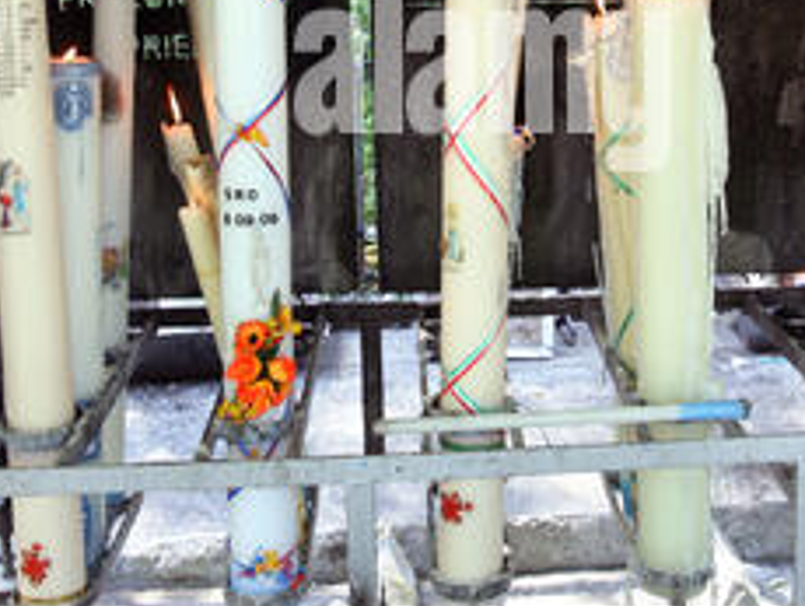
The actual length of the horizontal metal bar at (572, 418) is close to 0.38 m.
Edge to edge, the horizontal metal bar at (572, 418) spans 0.02 m.
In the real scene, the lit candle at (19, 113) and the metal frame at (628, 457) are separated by 0.71 m, point to point.
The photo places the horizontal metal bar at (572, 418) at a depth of 1.87 m.
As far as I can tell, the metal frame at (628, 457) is 1.87 m from the camera.
